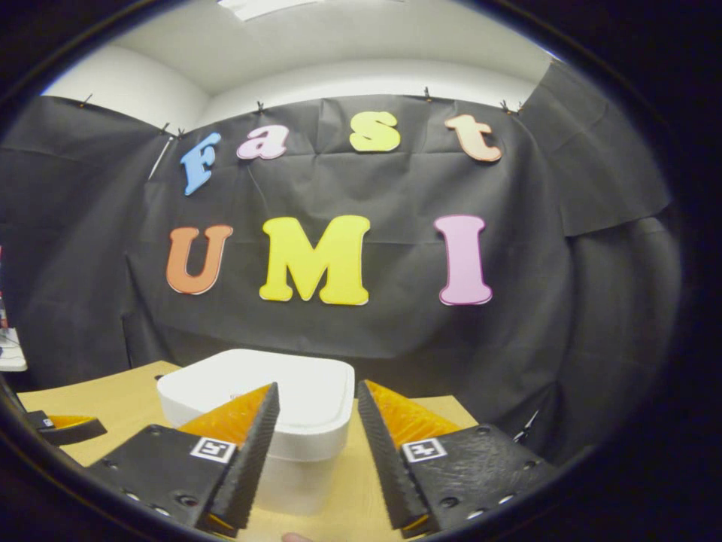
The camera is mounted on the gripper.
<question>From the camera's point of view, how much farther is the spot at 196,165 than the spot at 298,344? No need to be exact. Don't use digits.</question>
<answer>twelve centimetres</answer>
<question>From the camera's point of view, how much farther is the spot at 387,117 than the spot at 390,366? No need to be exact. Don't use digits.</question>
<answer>ten centimetres</answer>
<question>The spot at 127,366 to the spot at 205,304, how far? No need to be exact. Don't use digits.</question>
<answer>sixty-three centimetres</answer>
